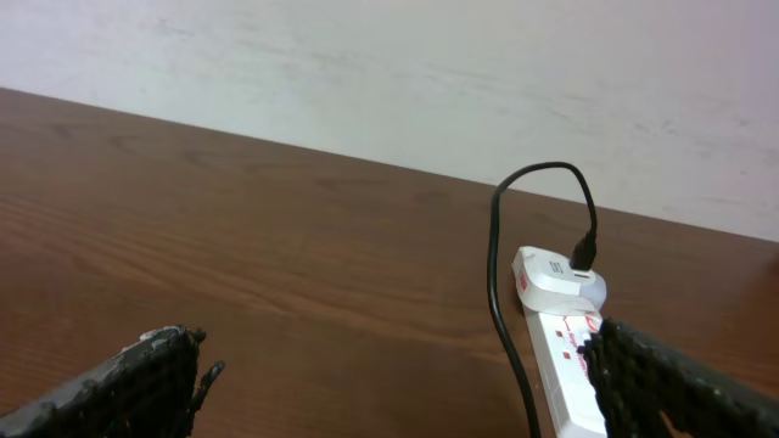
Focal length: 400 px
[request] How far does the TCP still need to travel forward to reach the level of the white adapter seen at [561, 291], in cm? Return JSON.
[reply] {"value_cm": 20.2}
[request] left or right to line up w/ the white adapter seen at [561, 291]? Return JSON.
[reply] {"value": "right"}
